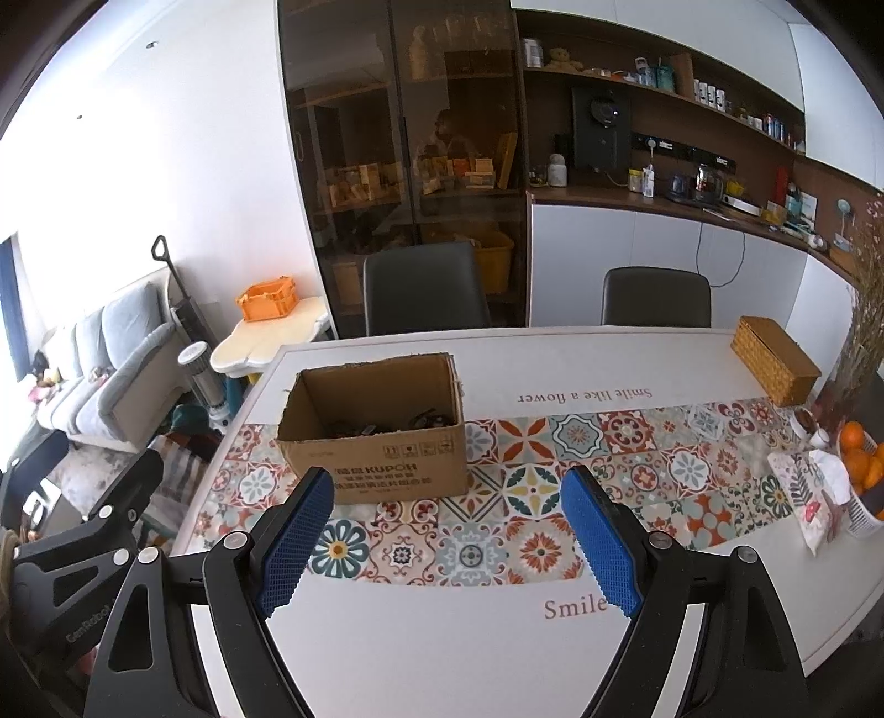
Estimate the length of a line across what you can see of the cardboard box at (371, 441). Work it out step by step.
Actual span ≈ 20.2 cm
Opposite edges: (362, 363), (378, 501)
Span in pixels = √((378 − 362)² + (501 − 363)²) = 139 px
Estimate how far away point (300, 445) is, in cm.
37.6
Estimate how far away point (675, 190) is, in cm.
106.4
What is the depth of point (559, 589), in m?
0.349
